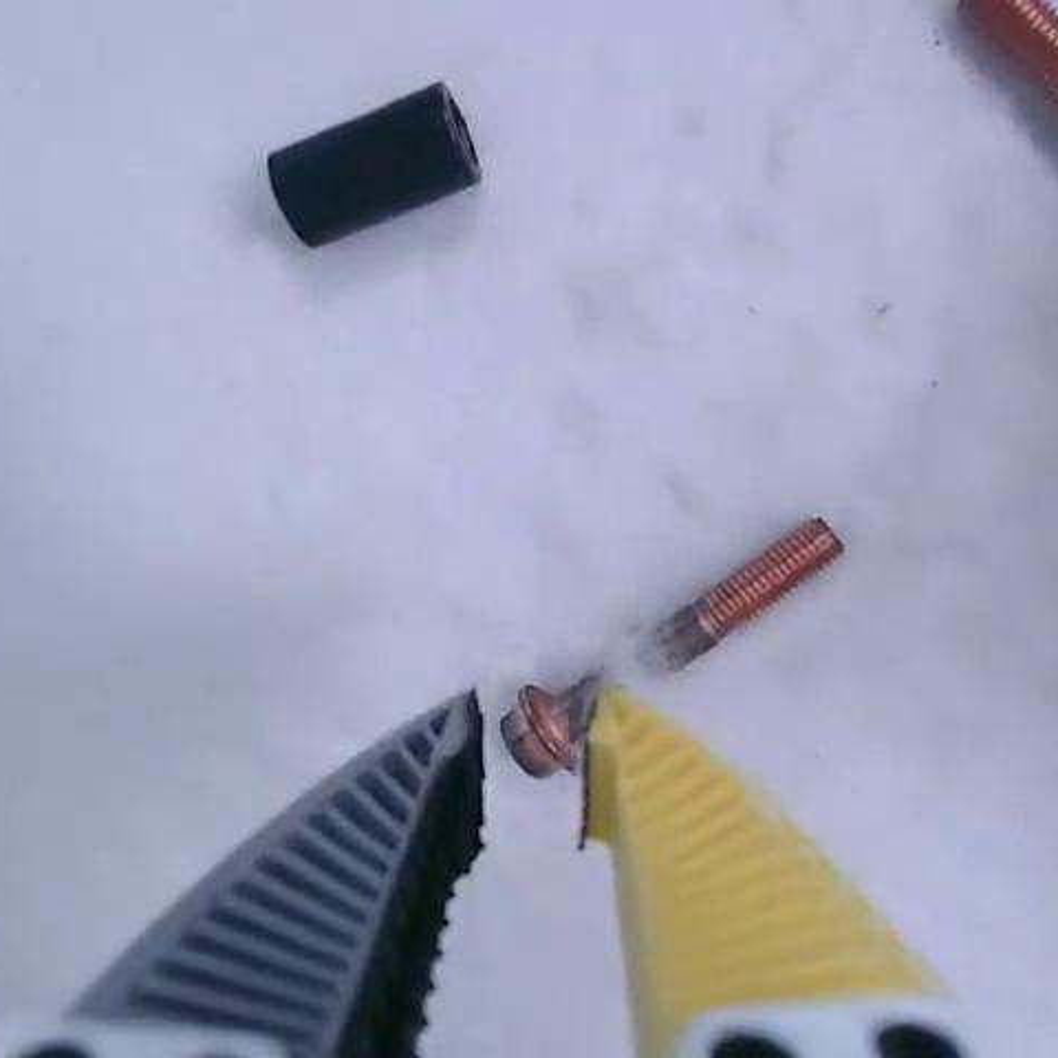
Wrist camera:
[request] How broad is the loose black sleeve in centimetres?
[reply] I'd say 1.7 cm.
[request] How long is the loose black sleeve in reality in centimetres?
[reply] I'd put the loose black sleeve at 3.3 cm.
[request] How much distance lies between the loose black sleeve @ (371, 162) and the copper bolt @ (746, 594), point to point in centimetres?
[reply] roughly 9.7 cm
